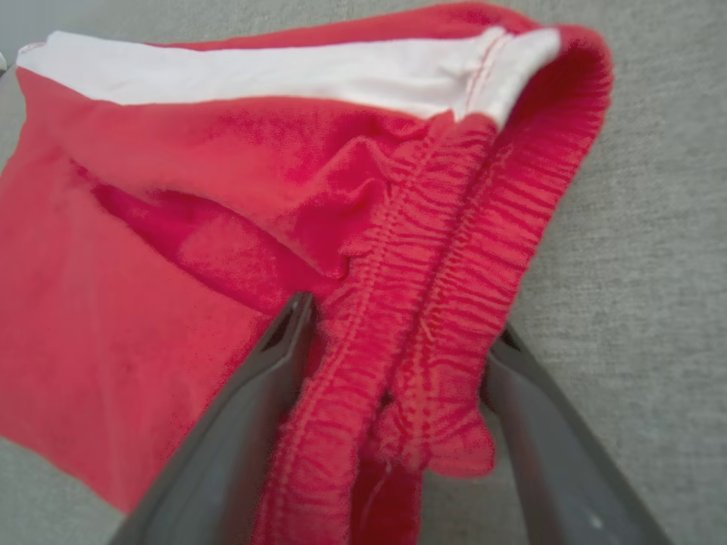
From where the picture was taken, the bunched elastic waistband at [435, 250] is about 8 cm away.
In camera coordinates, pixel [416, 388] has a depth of 8 cm.
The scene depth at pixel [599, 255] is 9 cm.
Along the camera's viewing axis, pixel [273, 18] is 17 cm out.
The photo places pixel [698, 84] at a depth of 9 cm.
